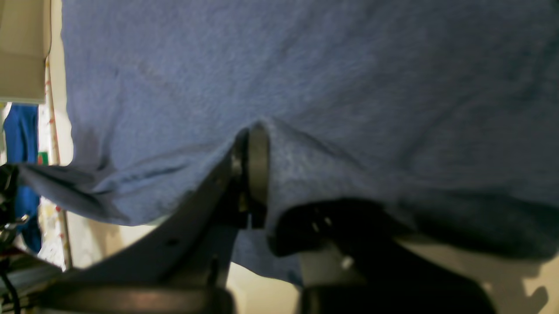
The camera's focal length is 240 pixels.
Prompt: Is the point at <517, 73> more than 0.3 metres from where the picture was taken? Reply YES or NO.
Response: NO

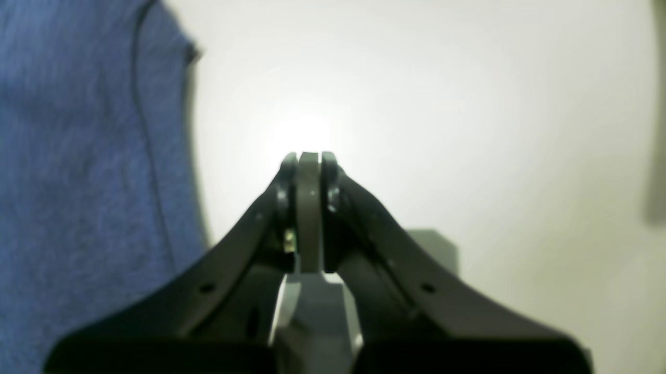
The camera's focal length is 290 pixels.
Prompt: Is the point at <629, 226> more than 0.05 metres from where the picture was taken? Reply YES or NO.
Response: YES

